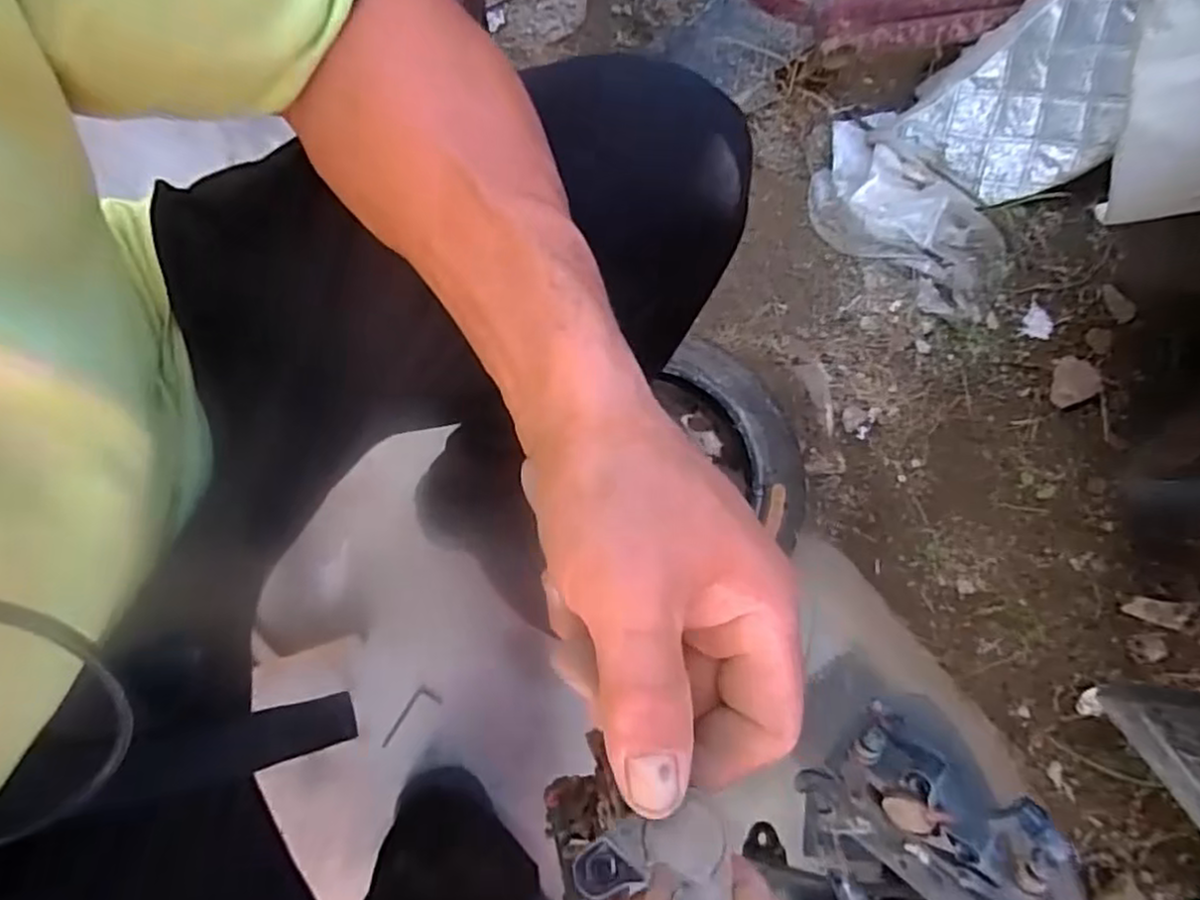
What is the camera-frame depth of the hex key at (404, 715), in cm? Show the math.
Opposite edges: (381, 745), (442, 697)
Physical size across the line of sight ≈ 8.3 cm
Apparent size = sqrt((442 - 381)^2 + (745 - 697)^2) = 78 px
Focal length ≈ 710 px
Depth = focal length * physical size / apparent size = 710 * 8.3 / 78 = 75.6 cm
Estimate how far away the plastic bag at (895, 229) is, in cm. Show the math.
Opposite edges: (815, 129), (983, 318)
Physical size across the line of sight ≈ 32.6 cm
Apparent size = sqrt((983 - 815)^2 + (318 - 129)^2) = 253 px
Depth = focal length * physical size / apparent size = 710 * 32.6 / 253 = 91.5 cm
